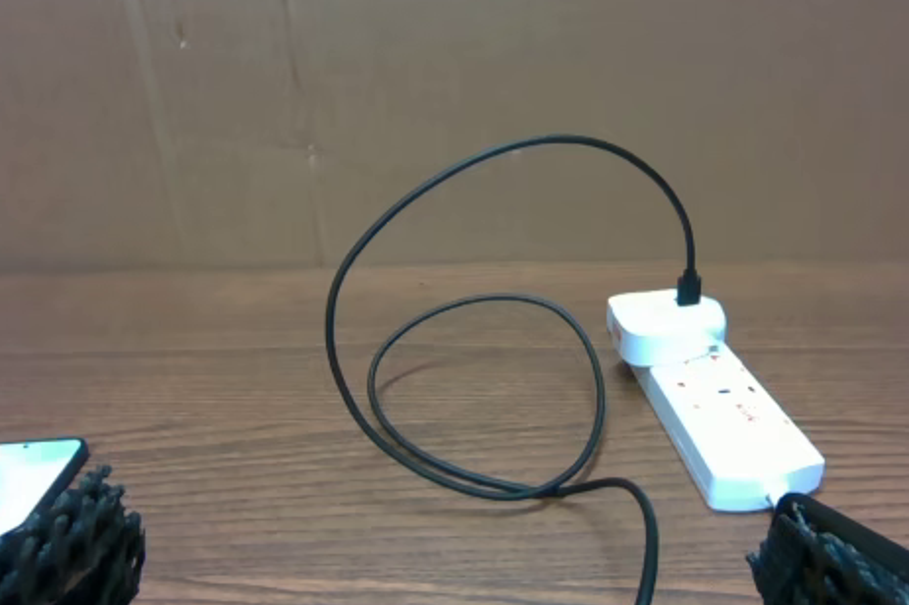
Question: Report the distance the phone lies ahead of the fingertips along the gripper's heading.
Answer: ~213mm

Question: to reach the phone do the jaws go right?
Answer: no

